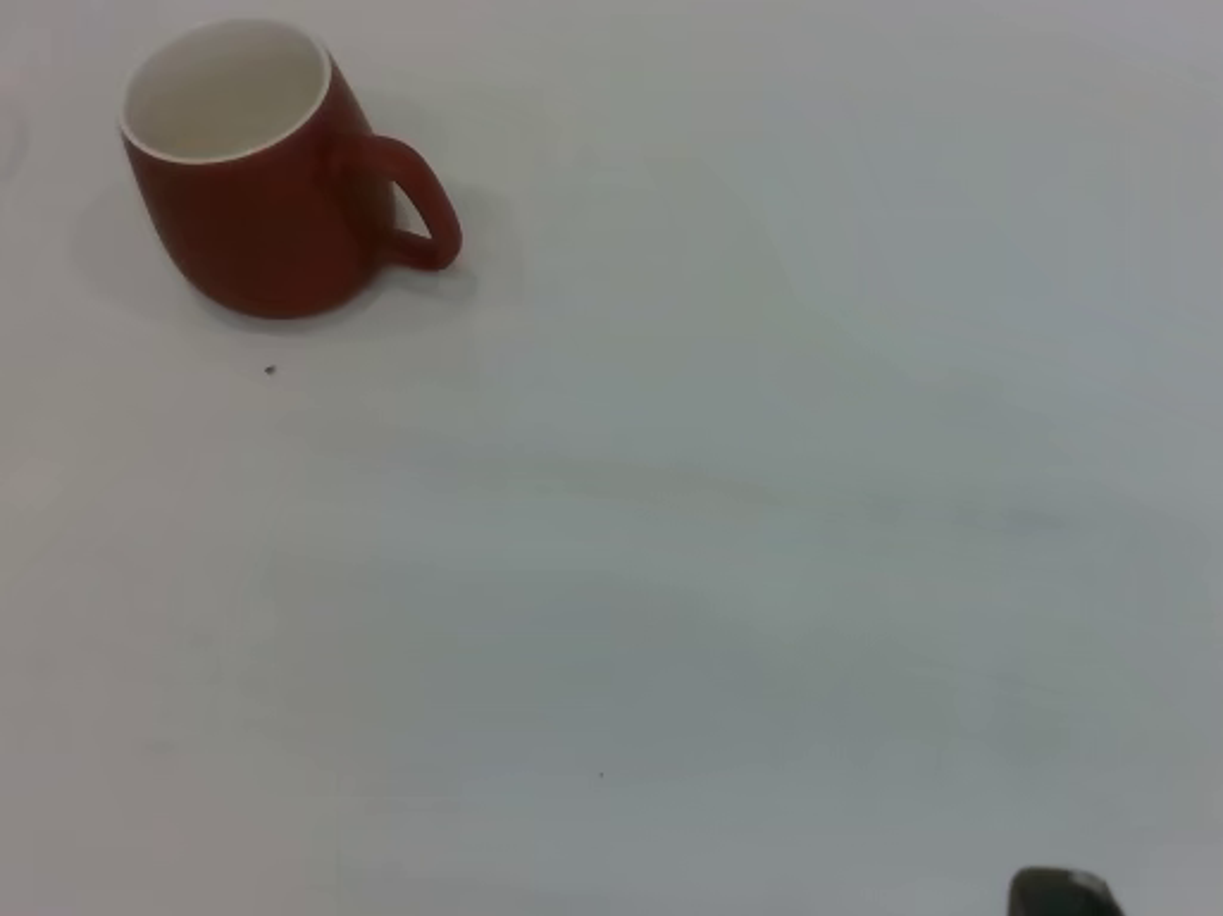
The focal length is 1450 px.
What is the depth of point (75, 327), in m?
0.609
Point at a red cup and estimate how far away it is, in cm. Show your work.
Location: (263, 170)
Edges: (151, 212), (367, 130)
Apparent size = √((367 - 151)² + (212 - 130)²) = 231 px
Actual size ≈ 8.9 cm
Distance = focal length · actual size / apparent size = 1450 · 8.9 / 231 = 55.9 cm
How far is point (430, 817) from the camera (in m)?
0.497
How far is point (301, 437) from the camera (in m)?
0.577
